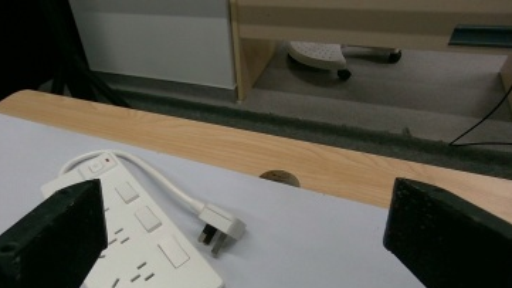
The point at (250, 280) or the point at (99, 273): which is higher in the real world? the point at (99, 273)
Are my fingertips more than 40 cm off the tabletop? no
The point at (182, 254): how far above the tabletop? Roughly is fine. approximately 3 cm
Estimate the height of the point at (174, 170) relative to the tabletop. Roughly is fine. approximately 0 cm
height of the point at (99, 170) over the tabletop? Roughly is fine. approximately 3 cm
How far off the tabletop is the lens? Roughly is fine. approximately 24 cm
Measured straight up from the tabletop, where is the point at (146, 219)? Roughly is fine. approximately 3 cm
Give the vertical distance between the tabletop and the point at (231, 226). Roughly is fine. approximately 3 cm
